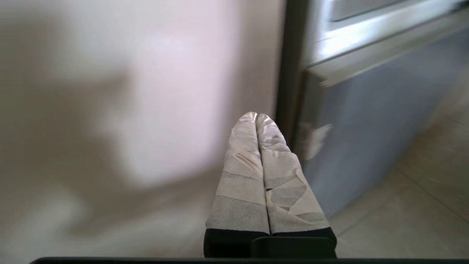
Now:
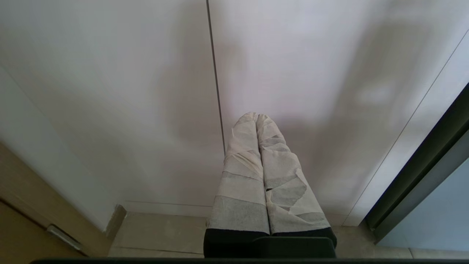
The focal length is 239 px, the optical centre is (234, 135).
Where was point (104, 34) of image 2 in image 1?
out of view
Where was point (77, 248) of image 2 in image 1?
out of view
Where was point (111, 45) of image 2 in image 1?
out of view
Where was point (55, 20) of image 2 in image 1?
out of view
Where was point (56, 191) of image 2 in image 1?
out of view
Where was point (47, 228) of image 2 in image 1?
out of view
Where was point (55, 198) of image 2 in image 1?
out of view
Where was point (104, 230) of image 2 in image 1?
out of view
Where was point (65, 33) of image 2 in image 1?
out of view
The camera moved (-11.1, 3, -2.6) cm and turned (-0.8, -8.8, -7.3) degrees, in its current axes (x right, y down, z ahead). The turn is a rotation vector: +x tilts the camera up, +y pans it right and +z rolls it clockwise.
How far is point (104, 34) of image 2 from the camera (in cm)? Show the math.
In image 1: out of view, so can't triangulate
Depth by eye ~ 44.0 cm
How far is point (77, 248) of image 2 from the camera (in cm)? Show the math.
In image 1: out of view, so can't triangulate
Depth by eye ~ 74.3 cm
